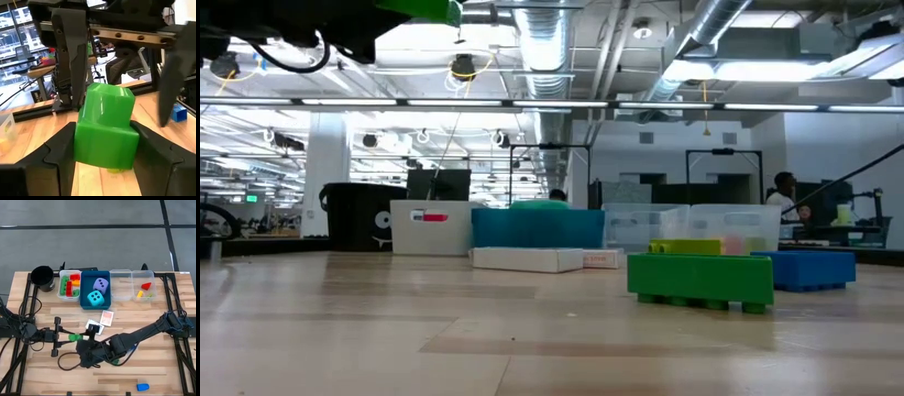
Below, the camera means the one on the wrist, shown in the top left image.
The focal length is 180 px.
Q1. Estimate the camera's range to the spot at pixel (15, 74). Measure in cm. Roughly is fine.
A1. 431 centimetres

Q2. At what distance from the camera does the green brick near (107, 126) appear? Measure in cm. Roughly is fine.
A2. 9 centimetres

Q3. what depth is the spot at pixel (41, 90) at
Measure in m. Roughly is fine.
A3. 2.03 metres

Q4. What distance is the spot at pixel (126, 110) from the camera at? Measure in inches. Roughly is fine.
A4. 4 inches

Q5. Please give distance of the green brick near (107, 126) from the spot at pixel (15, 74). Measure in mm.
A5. 4754 millimetres

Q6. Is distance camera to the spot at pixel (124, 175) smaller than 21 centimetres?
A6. no

